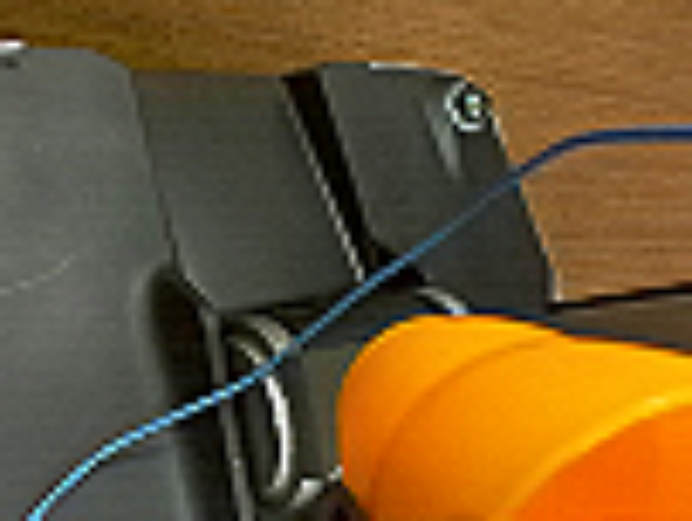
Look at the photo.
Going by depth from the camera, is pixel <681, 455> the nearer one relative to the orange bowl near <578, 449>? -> nope
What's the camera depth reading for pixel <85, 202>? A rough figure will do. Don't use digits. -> forty-three centimetres
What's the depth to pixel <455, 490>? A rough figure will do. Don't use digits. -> twelve centimetres
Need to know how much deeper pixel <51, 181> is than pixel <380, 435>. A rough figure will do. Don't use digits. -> twenty-seven centimetres
